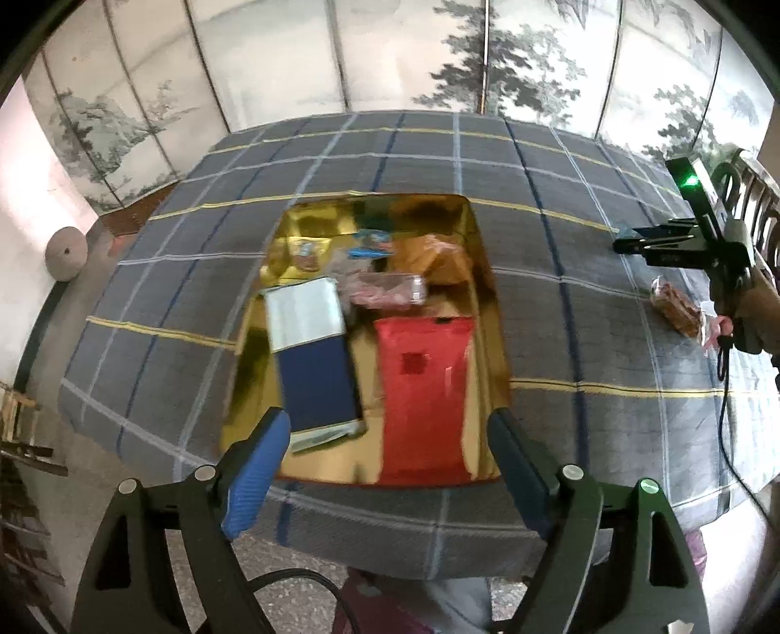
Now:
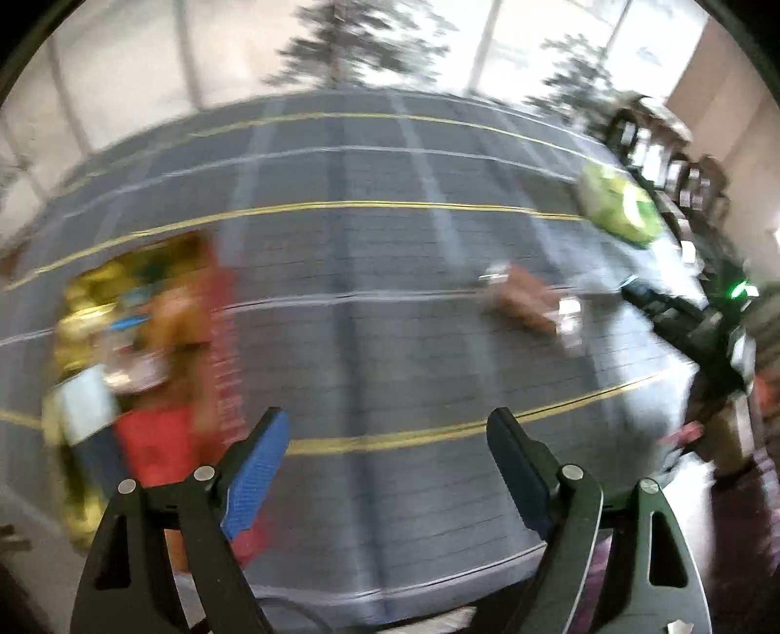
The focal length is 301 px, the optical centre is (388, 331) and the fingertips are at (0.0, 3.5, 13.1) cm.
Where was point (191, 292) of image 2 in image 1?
[445, 240]
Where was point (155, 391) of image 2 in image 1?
[409, 312]
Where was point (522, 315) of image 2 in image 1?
[677, 318]
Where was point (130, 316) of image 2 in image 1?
[369, 248]
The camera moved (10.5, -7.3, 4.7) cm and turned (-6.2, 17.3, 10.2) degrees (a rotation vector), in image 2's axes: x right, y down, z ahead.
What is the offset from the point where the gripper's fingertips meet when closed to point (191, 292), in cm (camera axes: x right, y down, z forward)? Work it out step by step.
In image 1: (445, 240)
Lens distortion: too large to triangulate
Depth by eye ≈ 18.5 cm
Right of the camera ≈ -14.5 cm
Down from the camera ≈ -2.9 cm
From the fingertips = (right, down, depth) − fingertips = (-14.5, -2.9, 18.5) − (0.0, 3.5, 13.1) = (-14.5, -6.4, 5.4) cm
Between the fingers? no
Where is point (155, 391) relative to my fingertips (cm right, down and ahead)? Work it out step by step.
In image 1: (409, 312)
Lens distortion: too large to triangulate
Depth by eye ≈ 15.5 cm
Right of the camera ≈ -15.7 cm
Down from the camera ≈ 4.1 cm
From the fingertips = (right, down, depth) − fingertips = (-15.7, 4.1, 15.5) − (0.0, 3.5, 13.1) = (-15.7, 0.6, 2.4) cm
Between the fingers? no
